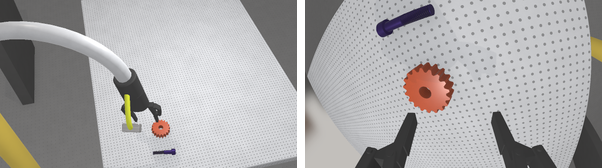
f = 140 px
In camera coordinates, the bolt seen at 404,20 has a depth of 11.9 centimetres.
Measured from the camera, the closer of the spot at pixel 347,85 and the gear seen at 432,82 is the gear seen at 432,82.
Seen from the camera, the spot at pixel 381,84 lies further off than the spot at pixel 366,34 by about 3.3 centimetres.
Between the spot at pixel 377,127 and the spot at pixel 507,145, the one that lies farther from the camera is the spot at pixel 377,127.
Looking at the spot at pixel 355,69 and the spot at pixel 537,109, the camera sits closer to the spot at pixel 537,109.
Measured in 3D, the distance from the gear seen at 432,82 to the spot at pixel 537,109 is 12.7 centimetres.
